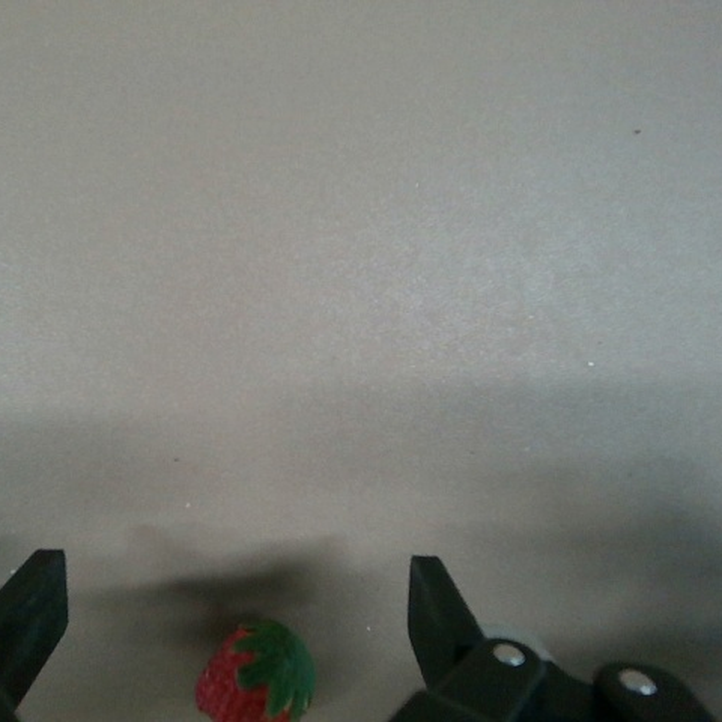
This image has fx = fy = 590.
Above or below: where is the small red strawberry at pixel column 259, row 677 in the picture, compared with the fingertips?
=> In the picture, the small red strawberry at pixel column 259, row 677 is below the fingertips.
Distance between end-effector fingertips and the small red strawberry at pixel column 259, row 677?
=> 24 millimetres from the fingertips.
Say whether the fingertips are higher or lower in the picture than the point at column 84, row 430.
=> In the picture, the fingertips appear lower than the point at column 84, row 430.
